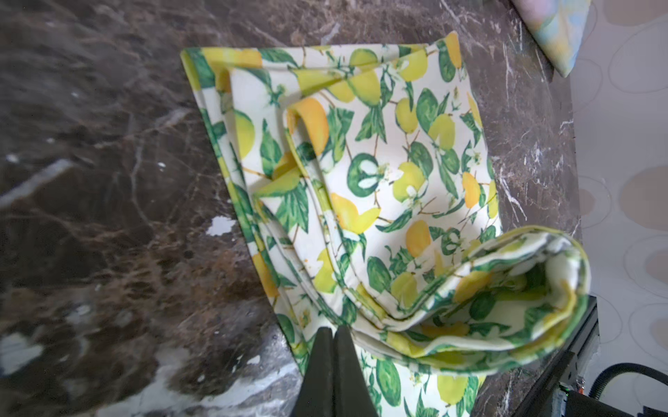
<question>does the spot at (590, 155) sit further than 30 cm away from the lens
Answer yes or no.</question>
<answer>Yes</answer>
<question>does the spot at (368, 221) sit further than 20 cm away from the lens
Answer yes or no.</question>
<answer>No</answer>
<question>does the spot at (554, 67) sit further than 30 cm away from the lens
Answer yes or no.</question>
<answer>Yes</answer>
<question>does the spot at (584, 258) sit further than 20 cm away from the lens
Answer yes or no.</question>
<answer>No</answer>
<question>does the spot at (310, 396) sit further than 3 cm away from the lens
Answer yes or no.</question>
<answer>Yes</answer>
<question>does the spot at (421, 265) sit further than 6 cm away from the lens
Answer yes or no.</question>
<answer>Yes</answer>
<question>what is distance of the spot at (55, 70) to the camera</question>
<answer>7.3 cm</answer>
